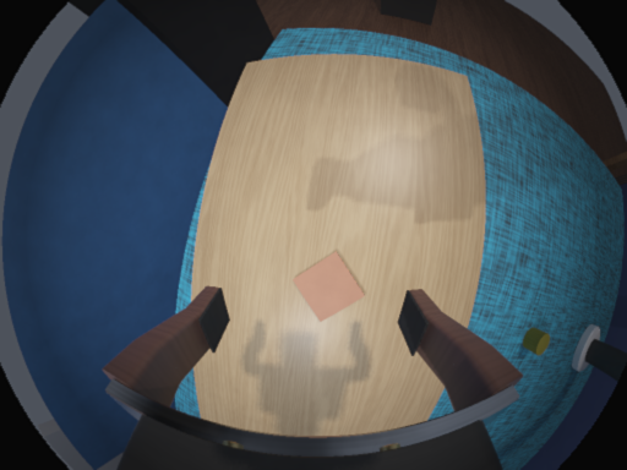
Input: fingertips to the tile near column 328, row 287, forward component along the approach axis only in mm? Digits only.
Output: 94
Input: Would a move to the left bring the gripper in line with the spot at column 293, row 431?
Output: Yes.
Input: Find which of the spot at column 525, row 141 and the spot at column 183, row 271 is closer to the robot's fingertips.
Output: spot at column 183, row 271
